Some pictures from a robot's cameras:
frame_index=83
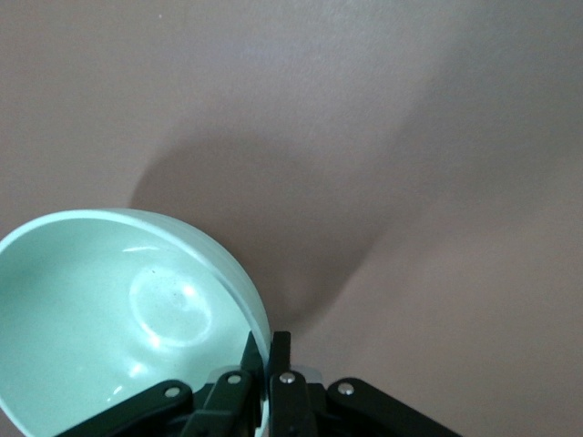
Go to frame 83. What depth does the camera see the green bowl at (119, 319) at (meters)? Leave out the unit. 0.186
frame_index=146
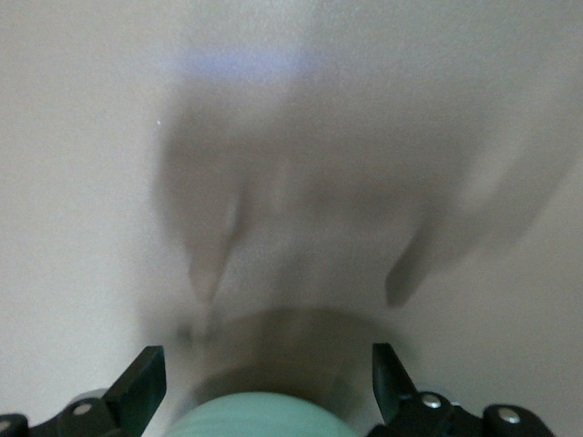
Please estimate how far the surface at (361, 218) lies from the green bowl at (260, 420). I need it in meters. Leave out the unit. 0.098
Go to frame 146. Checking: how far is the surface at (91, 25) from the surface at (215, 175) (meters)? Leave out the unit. 0.064
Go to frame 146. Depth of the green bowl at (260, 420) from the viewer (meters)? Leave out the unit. 0.154
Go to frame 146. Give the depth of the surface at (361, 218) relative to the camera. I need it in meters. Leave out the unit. 0.143
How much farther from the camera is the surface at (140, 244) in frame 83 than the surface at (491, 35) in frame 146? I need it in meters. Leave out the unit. 0.060
